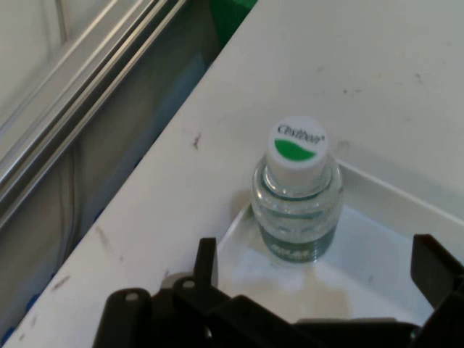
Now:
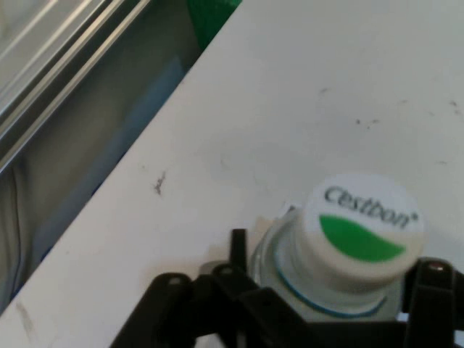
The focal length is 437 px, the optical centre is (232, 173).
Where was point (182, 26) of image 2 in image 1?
[205, 27]
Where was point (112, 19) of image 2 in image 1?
[153, 21]
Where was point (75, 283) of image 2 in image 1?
[138, 212]
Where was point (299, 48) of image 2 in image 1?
[300, 38]
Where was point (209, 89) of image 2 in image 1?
[231, 72]
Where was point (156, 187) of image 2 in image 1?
[194, 144]
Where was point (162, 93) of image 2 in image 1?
[187, 85]
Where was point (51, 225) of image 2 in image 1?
[97, 198]
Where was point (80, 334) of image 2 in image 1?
[144, 245]
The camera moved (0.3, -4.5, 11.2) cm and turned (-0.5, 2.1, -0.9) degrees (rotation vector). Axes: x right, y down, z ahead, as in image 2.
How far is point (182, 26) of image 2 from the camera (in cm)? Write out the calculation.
Match in image 1: (205, 27)
Lens distortion: small
Without the rotation = (205, 27) rotated by (0.5, -2.1, 0.9) degrees = (191, 22)
Shift in x = 191 - 182 = 9 px, too small to triangulate
Depth ~ 66.5 cm
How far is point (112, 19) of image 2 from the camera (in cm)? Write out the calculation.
Match in image 1: (153, 21)
Lens distortion: small
Without the rotation = (153, 21) rotated by (0.5, -2.1, 0.9) degrees = (139, 14)
Shift in x = 139 - 112 = 27 px
Pixels from centre = 139 - 232 = -93 px
Depth = (focal length * move right - pixels from centre * move ahead) / shift = (437 * 0.3 - (-93) * 11.2) / 27 = (131.1 - (-1041.6)) / 27 = 1172.7 / 27 = 43.4 cm
